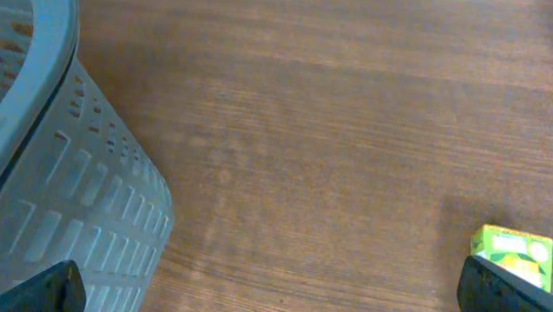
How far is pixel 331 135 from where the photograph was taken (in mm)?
435

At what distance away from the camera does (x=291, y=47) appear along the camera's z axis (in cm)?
48.9

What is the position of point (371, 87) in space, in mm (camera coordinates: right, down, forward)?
(112, -81, 453)

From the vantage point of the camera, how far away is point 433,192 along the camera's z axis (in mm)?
397

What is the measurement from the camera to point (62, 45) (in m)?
0.154

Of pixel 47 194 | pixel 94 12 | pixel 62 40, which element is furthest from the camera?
pixel 94 12

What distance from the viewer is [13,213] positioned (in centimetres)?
16.6

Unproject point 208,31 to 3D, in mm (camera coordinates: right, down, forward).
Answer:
(-93, -171, 516)

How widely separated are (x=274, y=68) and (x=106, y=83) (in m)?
0.226

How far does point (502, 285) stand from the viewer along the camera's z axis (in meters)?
0.080

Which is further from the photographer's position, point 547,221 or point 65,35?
point 547,221

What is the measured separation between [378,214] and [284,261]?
10.8 centimetres

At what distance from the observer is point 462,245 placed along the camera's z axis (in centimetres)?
37.4

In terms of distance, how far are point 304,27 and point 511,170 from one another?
295 millimetres

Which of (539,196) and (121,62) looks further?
(121,62)

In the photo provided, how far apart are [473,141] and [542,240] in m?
0.124

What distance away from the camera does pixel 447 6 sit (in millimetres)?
483

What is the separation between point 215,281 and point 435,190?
0.803 ft

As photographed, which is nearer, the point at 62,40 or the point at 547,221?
the point at 62,40

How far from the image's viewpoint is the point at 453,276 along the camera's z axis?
14.37 inches

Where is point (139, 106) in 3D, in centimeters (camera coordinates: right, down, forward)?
(-17.5, -6.3, 48.3)

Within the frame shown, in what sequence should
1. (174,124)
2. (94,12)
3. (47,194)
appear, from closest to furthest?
(47,194) → (174,124) → (94,12)

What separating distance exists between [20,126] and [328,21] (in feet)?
1.397
